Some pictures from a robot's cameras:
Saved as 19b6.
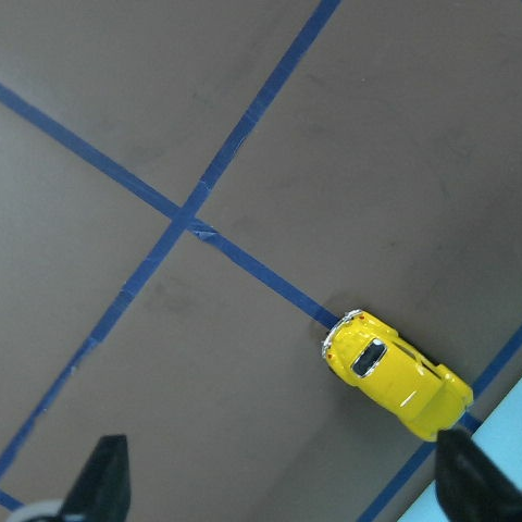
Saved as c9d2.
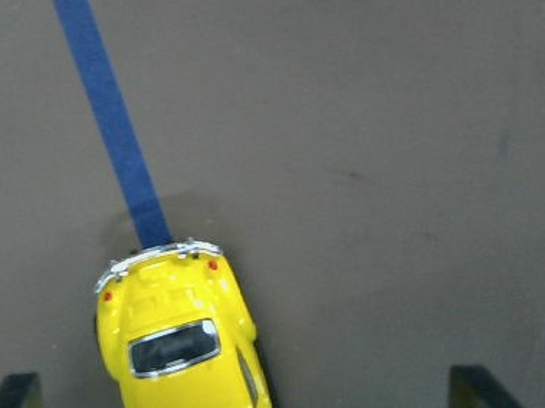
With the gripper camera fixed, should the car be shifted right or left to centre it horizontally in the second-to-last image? left
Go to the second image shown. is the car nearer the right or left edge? left
